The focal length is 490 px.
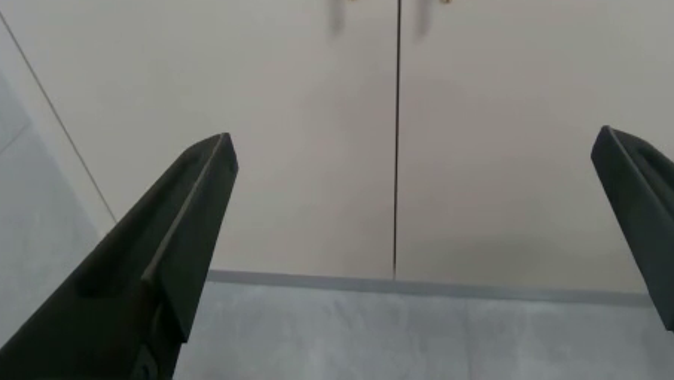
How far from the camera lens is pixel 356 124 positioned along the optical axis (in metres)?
0.512

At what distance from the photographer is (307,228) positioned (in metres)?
0.645

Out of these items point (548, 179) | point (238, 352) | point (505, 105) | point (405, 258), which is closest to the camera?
point (505, 105)

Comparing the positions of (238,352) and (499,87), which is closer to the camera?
(499,87)

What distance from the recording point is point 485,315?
78.3 centimetres

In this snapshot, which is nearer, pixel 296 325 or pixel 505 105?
pixel 505 105

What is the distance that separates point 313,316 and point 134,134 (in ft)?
1.321

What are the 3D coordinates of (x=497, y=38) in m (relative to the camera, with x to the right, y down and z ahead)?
(0.145, -0.137, 0.423)

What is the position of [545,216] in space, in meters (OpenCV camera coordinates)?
(0.254, 0.033, 0.577)

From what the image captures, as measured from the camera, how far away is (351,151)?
1.771ft

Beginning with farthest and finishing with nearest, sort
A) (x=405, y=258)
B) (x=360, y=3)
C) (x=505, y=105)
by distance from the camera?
(x=405, y=258), (x=505, y=105), (x=360, y=3)

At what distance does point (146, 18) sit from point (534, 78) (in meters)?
0.369

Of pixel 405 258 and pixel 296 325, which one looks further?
pixel 296 325

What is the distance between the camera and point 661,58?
416 millimetres

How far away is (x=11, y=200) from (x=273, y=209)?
296 mm

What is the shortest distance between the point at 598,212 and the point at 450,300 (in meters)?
0.316

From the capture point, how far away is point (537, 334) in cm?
75.2

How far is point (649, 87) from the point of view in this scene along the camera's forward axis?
43.7 cm

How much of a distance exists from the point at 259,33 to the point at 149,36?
0.108m

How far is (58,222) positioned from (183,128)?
0.793 feet

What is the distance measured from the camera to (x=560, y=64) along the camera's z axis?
0.432 m

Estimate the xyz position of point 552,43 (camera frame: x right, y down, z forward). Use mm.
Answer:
(195, -132, 419)

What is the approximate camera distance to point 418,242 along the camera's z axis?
0.636 m
